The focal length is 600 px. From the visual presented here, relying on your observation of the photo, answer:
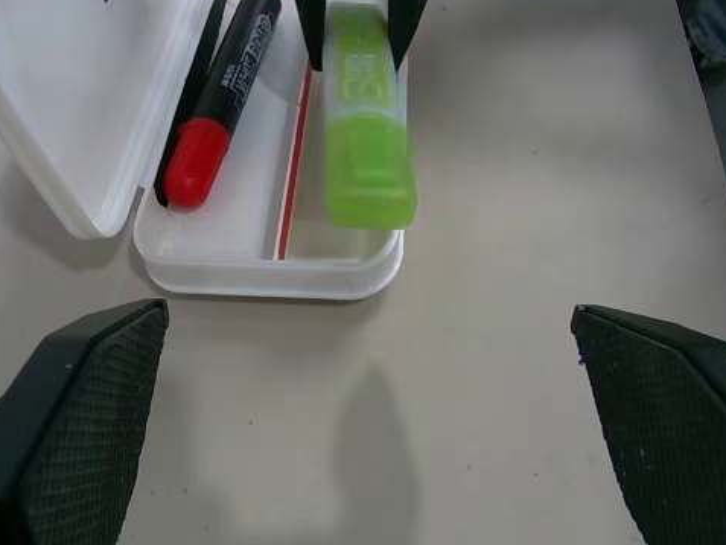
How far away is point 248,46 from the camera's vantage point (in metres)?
0.216

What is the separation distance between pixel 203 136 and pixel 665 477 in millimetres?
156

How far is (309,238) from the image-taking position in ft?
0.605

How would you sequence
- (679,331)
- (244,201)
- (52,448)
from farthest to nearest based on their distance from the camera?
(244,201), (679,331), (52,448)

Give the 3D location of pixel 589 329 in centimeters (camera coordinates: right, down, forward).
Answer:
(3.7, 0.9, 10.0)

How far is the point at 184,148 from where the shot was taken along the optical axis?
7.22 inches

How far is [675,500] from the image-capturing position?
2.98 inches

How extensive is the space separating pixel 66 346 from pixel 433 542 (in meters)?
0.097

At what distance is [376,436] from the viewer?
0.490ft

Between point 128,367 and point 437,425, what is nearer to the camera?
point 128,367

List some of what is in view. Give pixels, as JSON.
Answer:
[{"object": "pencil case", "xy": [43, 67]}]

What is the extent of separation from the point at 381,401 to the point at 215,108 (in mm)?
109

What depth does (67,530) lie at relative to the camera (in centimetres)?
6.3

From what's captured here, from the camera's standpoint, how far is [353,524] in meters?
0.138

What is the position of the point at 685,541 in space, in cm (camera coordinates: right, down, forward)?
(3.9, 3.3, 7.3)

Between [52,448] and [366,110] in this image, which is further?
[366,110]

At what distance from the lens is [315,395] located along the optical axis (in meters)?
0.156
